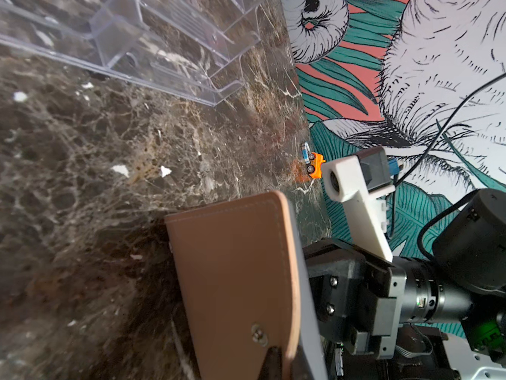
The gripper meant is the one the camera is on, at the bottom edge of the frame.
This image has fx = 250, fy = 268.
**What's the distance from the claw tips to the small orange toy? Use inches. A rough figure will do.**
16

